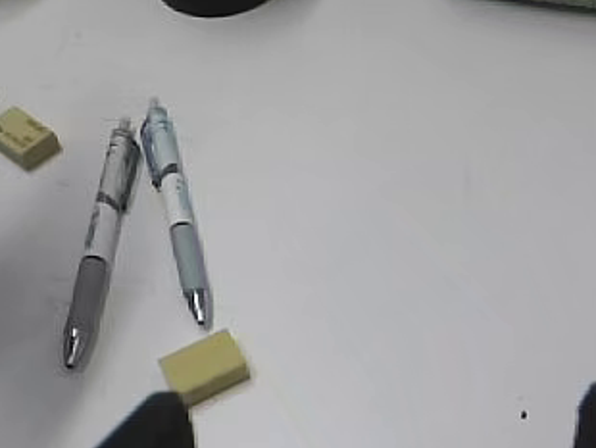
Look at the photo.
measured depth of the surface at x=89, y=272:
16.1 in
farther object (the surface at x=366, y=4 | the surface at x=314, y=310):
The surface at x=366, y=4
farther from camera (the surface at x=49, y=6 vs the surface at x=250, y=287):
The surface at x=49, y=6
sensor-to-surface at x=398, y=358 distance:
14.5 in
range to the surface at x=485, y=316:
14.8 in
